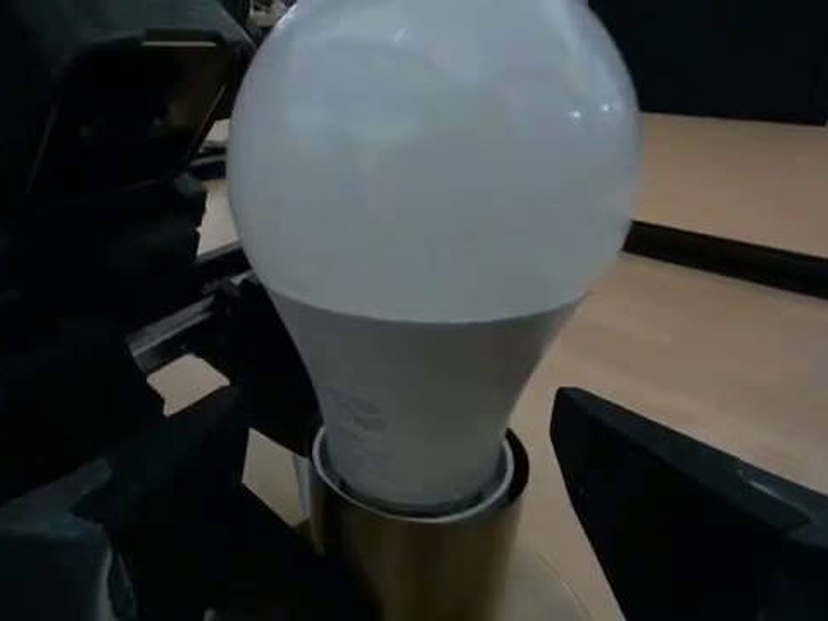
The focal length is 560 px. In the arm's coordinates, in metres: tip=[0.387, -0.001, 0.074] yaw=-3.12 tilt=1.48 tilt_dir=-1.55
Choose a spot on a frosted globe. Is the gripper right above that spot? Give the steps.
Frosted globe: at (435, 192)
Spot straight below the gripper: below the picture
Error right in the picture ≈ 0.003 m
Error up in the picture ≈ -0.023 m, after correcting for the viewing angle (in raw pixels, the point is above the landing spot)
Picture right, in the arm's axes = (cos(yaw), sin(yaw)) = (cos(-3.12), sin(-3.12)) = (-1.000, -0.022)
Picture up, in the arm's axes = (-sin(yaw), cos(yaw)) = (0.022, -1.000)
Move = error right × picture right + error up × picture up = 0.003 × (-1.000, -0.022) + (-0.023) × (0.022, -1.000) = (-0.004, 0.023) m
New position = tip + move = (0.387, -0.001) + (-0.004, 0.023) = (0.383, 0.022) m
Length of the move = √((-0.004)² + 0.023²) = 0.023 m
Lined up (within 0.02 m)? 0.023 ≥ 0.02, so no
